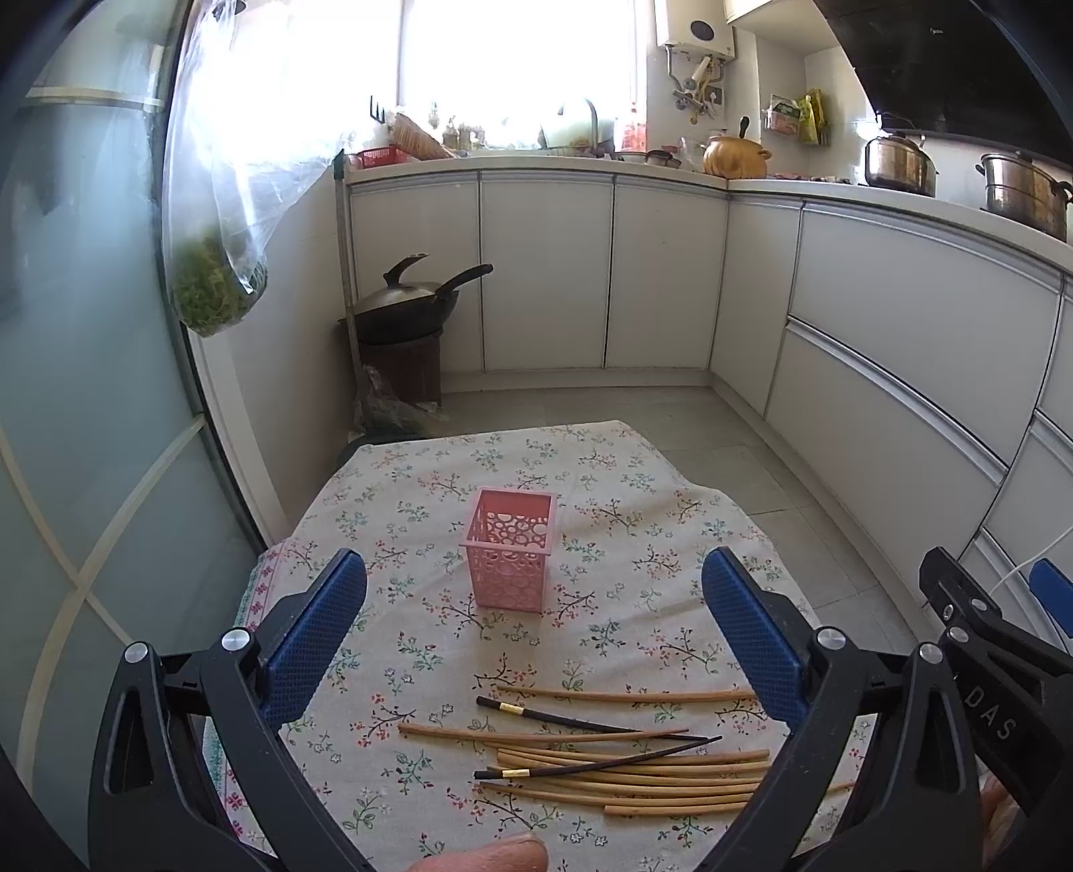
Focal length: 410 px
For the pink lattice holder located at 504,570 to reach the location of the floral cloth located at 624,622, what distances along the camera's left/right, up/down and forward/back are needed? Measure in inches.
Right by 4 inches, then down by 2 inches, then forward by 1 inch
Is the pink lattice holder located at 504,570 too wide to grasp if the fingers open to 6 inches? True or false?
False
